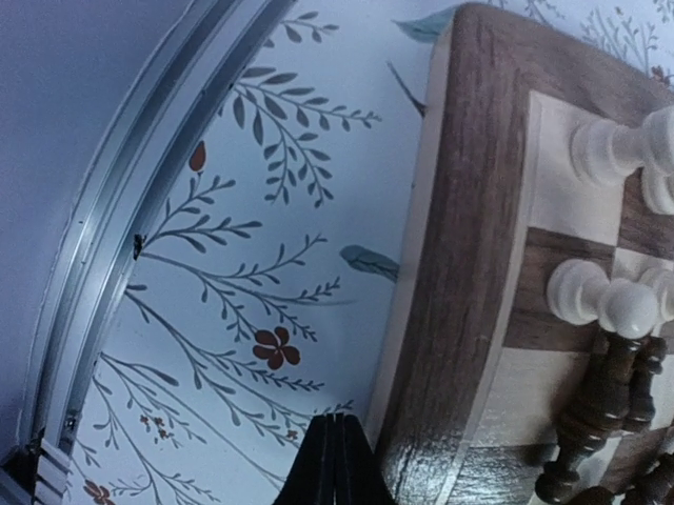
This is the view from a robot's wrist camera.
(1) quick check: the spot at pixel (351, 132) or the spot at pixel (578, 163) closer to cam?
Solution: the spot at pixel (578, 163)
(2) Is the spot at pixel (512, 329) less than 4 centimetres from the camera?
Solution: no
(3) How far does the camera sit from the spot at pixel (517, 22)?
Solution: 7 centimetres
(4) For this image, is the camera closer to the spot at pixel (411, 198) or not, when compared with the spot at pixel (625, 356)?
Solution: no
